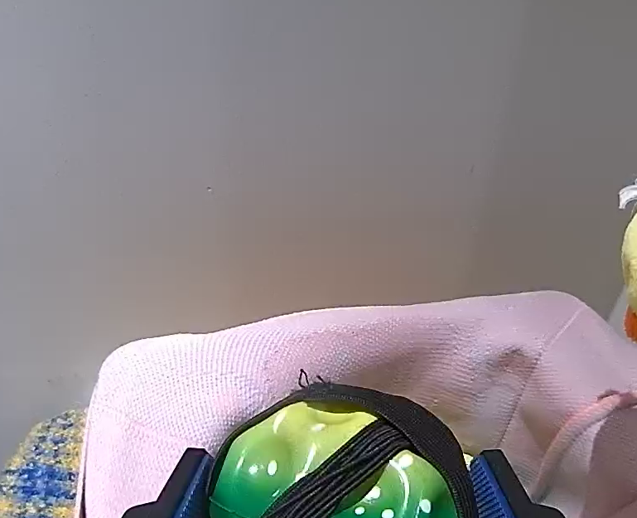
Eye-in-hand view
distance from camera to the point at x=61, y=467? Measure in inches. 13.4 in
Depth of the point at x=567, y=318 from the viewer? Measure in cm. 28.8 cm
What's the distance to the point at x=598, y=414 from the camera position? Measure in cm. 23.3 cm
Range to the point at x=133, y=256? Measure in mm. 327 mm
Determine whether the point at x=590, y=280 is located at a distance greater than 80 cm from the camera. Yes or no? no
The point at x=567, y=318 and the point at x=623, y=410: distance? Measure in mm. 73 mm
